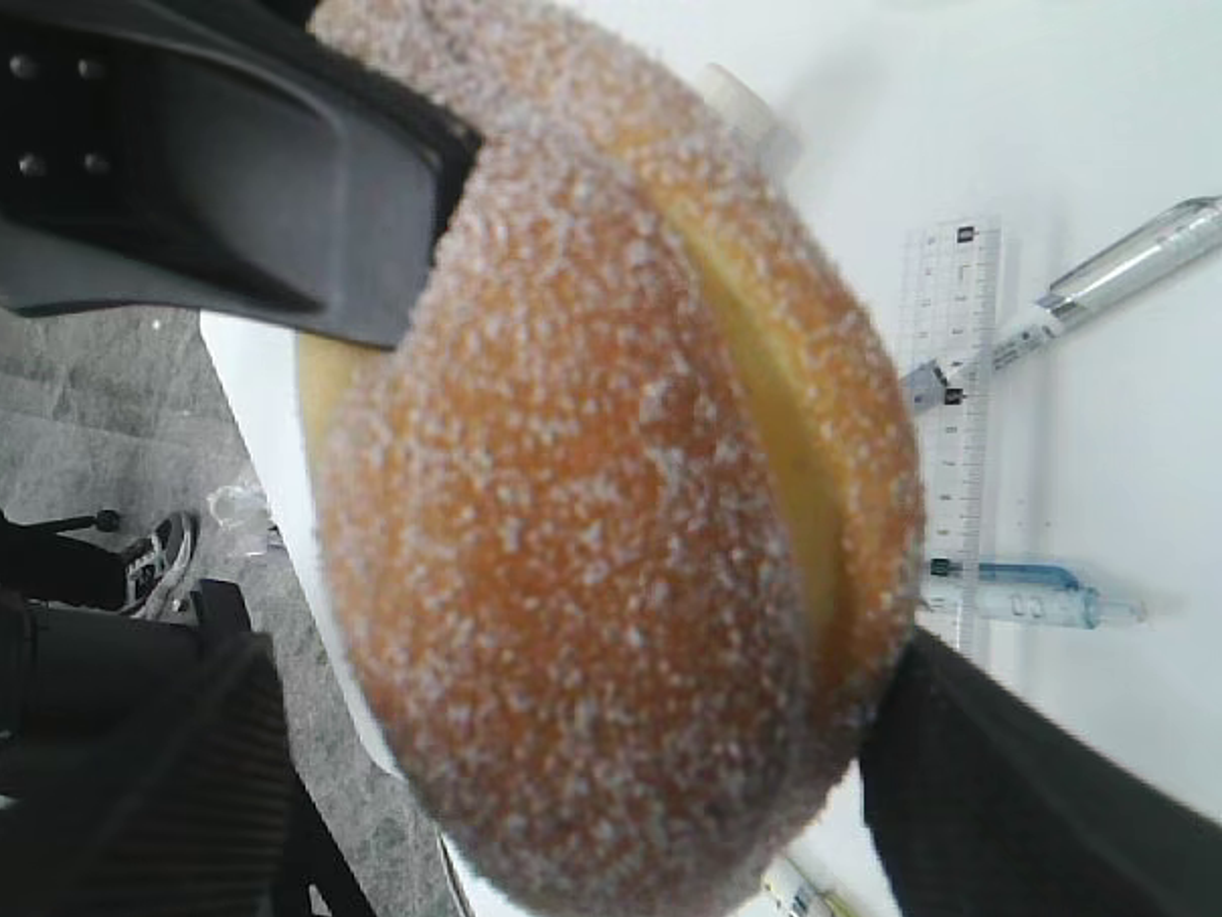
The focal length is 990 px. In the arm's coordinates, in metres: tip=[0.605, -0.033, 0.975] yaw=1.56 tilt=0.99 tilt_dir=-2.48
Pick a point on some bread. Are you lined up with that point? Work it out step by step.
Bread: pixel (618, 496)
Going straight down, the gripper lands at: (1080, 698)
Offset right in the image ~ 0.032 m, ignoring height (the point only appears left of the landing spot because of the viewpoint)
Offset up in the image ~ 0.009 m
Image right, in the arm's axes = (cos(yaw), sin(yaw)) = (cos(1.56), sin(1.56)) = (0.011, 1.000)
Image up, in the arm's axes = (-sin(yaw), cos(yaw)) = (-1.000, 0.011)
Move = offset right * image right + offset up * image up = 0.032 * (0.011, 1.000) + 0.009 * (-1.000, 0.011) = (-0.009, 0.032) m
Goal = tip + move = (0.605, -0.033) + (-0.009, 0.032) = (0.596, -0.001) m
Distance to move = sqrt((-0.009)**2 + 0.032**2) = 0.033 m
Lined up (within 0.02 m)? 0.033 >= 0.02, so no
